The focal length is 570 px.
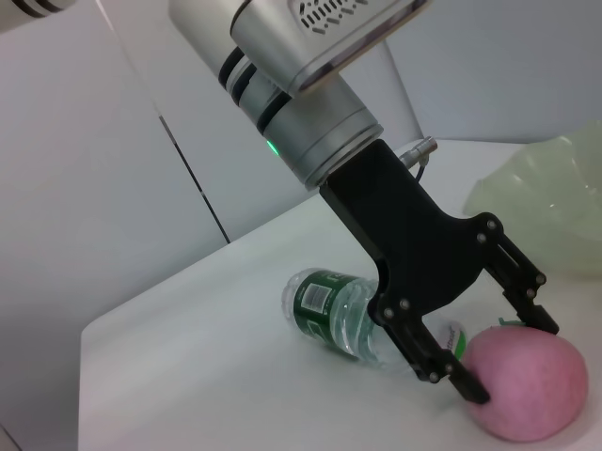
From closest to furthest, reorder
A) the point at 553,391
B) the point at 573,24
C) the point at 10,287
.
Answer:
1. the point at 553,391
2. the point at 573,24
3. the point at 10,287

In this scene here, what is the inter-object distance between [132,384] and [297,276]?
0.735 feet

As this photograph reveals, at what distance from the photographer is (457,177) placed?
2.359 ft

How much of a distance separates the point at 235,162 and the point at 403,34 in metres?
0.31

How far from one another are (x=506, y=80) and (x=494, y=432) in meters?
0.49

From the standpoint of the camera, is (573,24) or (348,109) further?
(573,24)

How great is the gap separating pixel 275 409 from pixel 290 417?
0.071 ft

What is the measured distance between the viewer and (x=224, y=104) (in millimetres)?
846

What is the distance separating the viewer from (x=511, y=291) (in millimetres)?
324

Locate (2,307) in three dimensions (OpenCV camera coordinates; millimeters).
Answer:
(-414, 110, 782)

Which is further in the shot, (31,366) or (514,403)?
(31,366)

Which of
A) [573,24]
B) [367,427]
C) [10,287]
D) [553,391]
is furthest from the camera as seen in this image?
[10,287]

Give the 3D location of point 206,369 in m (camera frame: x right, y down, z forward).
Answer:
(-0.096, 0.136, 0.543)

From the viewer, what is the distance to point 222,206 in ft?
2.88

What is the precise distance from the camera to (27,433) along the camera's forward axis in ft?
2.72

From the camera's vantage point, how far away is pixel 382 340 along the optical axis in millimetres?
398

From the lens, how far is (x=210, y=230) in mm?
881

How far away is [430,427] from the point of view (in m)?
0.35

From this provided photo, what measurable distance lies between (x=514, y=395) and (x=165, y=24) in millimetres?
689

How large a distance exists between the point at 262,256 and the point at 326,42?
1.723 feet

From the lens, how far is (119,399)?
0.56 m

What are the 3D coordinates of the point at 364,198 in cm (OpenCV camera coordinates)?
(3.0, -1.5, 29.8)

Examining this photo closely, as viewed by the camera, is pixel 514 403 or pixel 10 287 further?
pixel 10 287
